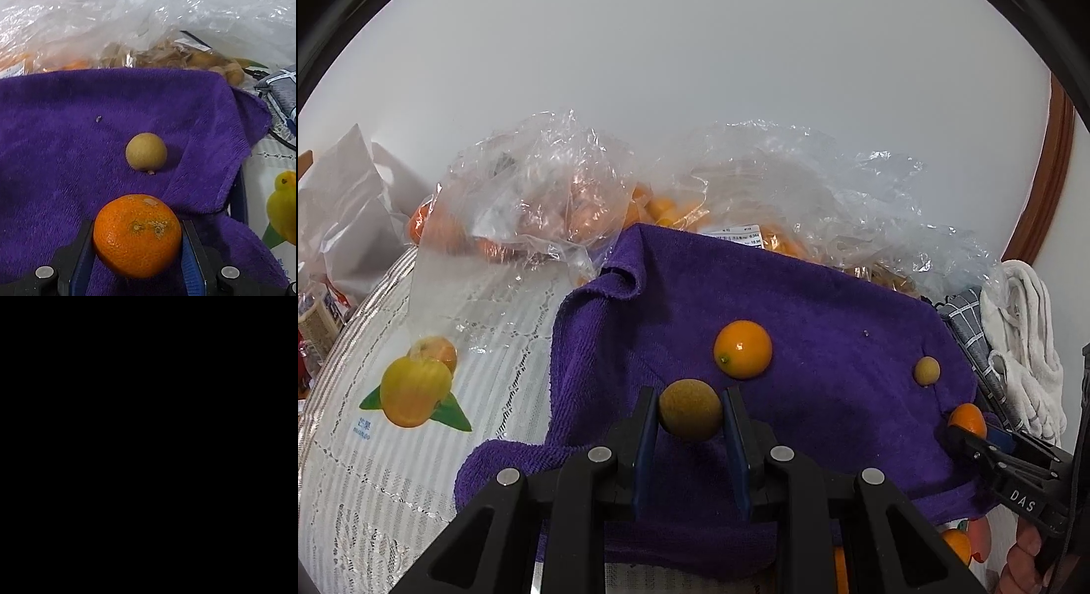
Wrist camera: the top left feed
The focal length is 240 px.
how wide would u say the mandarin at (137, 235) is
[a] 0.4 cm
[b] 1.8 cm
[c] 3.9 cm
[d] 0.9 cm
c
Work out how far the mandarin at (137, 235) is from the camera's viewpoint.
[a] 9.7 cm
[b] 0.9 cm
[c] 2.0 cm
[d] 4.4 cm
a
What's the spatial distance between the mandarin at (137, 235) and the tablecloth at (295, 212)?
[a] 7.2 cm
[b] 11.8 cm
b
